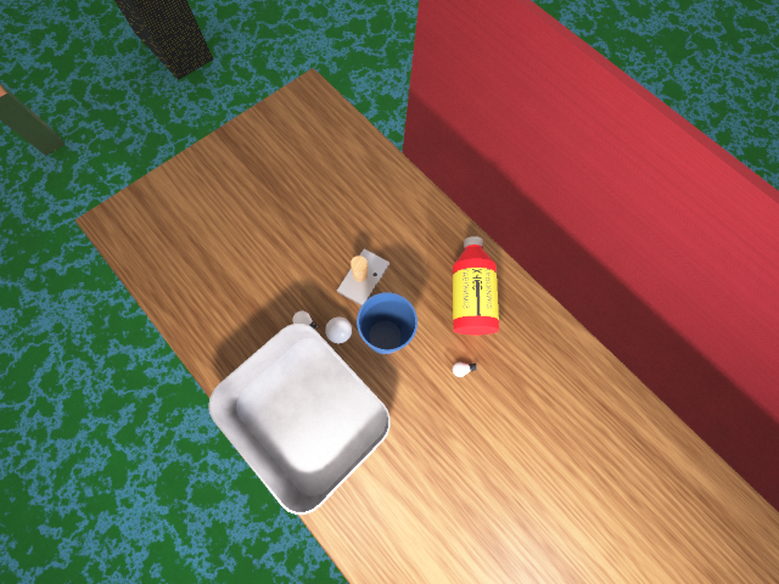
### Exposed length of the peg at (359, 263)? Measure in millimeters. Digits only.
49

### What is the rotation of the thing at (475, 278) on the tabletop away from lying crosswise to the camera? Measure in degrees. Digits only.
88

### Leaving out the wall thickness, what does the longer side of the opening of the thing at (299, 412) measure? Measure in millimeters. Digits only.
187

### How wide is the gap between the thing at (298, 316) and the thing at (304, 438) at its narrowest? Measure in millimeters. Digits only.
6

